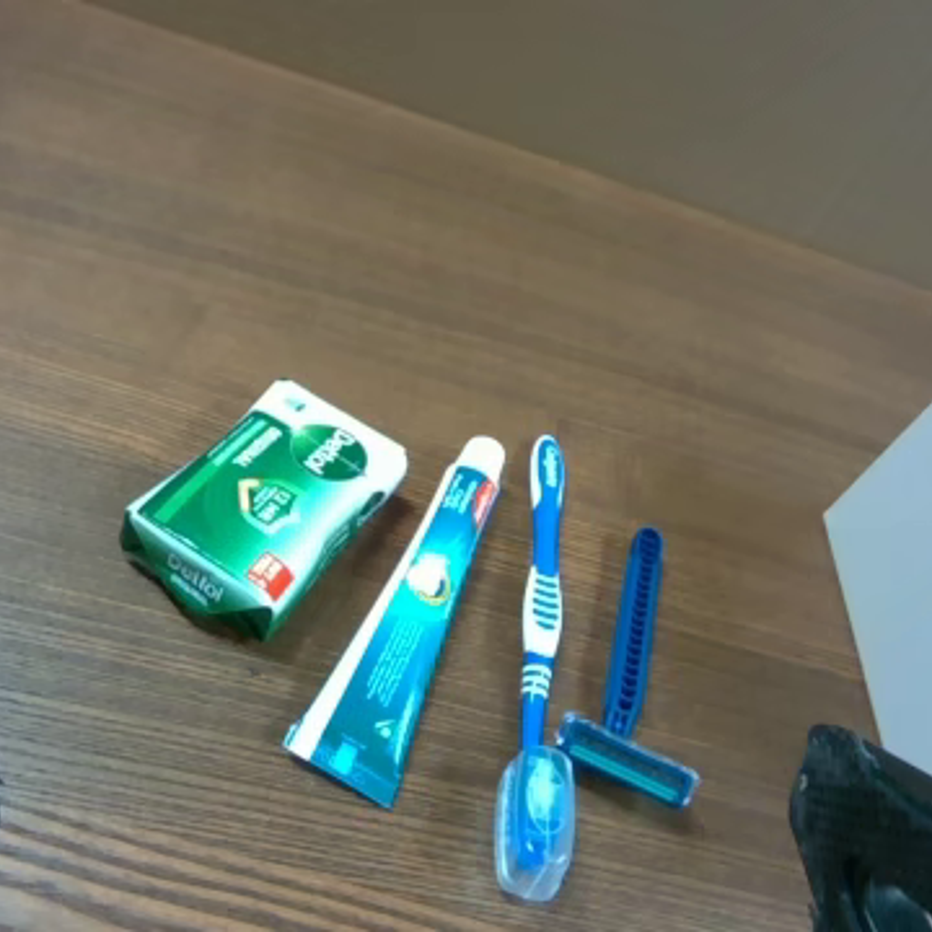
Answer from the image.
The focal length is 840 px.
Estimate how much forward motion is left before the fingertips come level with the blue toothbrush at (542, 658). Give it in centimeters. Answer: ~14.6 cm
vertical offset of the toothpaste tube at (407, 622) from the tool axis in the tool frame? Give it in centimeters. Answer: Down 8.7 cm
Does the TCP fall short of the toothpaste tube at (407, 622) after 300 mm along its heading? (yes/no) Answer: No
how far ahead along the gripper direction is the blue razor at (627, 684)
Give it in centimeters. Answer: ~14.8 cm
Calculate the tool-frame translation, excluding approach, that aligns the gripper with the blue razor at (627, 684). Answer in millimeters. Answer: Right 77 mm / down 115 mm
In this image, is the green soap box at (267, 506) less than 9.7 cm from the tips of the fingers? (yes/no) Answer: No
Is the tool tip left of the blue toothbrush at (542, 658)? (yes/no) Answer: Yes
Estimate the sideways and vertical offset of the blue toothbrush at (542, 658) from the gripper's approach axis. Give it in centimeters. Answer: Right 4.8 cm / down 10.2 cm
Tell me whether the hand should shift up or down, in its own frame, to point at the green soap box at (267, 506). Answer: Down
